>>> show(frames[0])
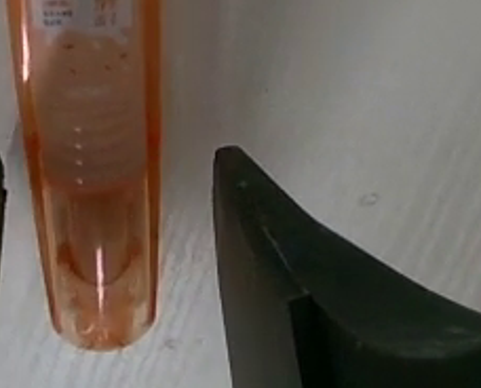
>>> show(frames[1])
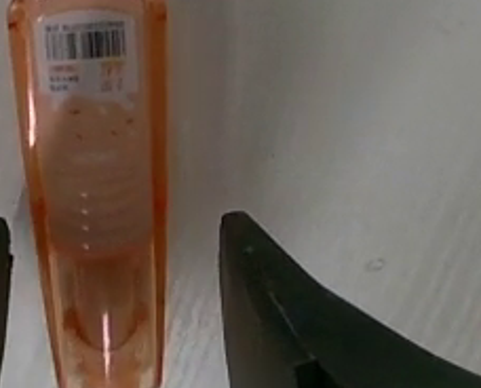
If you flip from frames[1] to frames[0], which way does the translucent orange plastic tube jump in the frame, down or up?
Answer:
up
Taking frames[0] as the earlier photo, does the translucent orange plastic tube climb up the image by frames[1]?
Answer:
no
